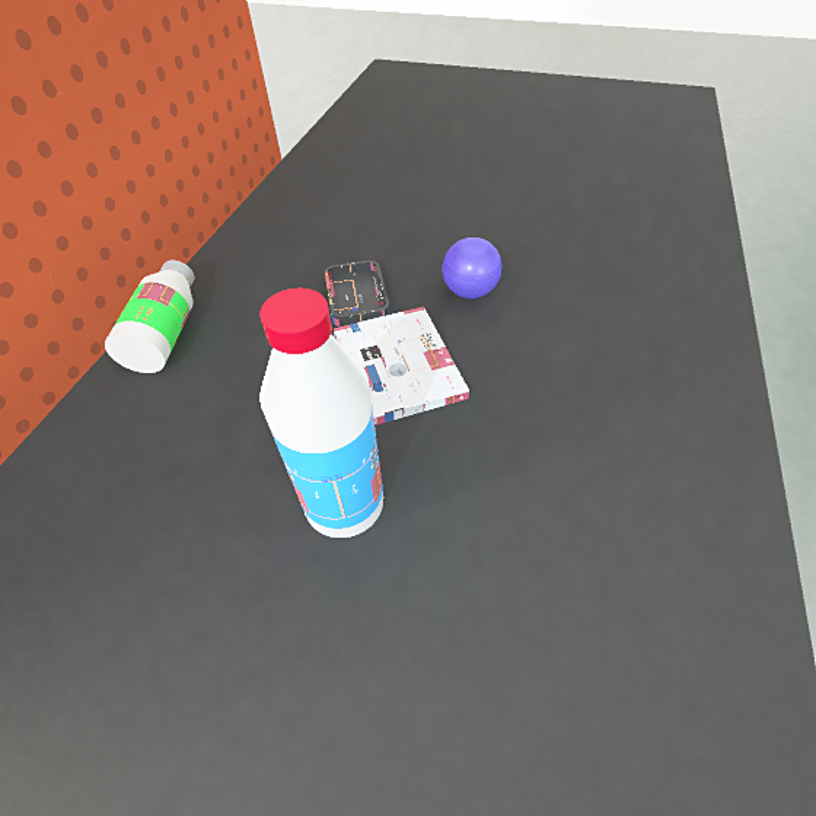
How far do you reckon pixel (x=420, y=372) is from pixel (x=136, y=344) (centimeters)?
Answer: 23.8
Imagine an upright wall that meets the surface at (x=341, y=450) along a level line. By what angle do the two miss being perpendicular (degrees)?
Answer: 90
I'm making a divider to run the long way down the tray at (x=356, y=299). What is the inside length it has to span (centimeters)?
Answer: 7.4
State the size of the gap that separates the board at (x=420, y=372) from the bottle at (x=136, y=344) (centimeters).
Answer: 13.8
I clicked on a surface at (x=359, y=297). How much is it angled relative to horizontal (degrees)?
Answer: 0
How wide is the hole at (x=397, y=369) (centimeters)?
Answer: 1.6
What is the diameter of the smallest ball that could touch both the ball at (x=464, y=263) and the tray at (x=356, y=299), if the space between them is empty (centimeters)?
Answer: 5.7
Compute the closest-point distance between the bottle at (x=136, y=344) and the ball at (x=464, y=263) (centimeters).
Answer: 23.9
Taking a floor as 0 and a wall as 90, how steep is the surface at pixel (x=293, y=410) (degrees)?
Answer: 66
